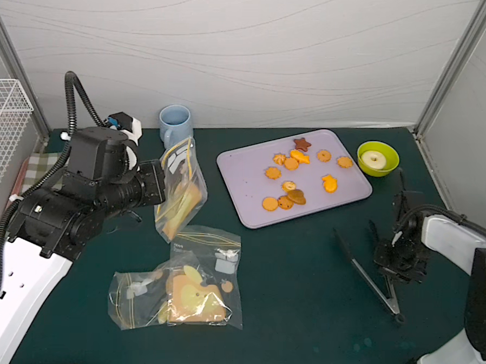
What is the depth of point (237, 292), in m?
0.90
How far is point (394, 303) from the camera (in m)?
0.88
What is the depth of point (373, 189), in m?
1.08
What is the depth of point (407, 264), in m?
0.81
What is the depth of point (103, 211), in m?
0.48
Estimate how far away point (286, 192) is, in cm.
108.8
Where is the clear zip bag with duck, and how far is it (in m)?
(180, 291), 0.861 m
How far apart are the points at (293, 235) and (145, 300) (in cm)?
39.5
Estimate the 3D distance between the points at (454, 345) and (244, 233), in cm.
52.0
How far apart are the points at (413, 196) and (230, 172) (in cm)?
48.8
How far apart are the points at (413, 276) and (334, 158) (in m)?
0.42
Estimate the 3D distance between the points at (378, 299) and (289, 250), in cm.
22.2
